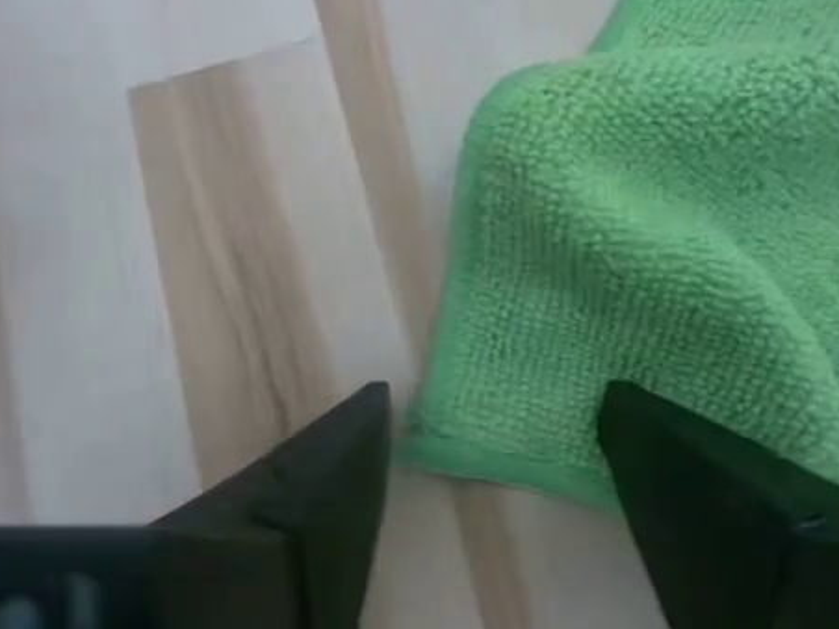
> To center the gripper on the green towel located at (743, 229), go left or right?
Right.
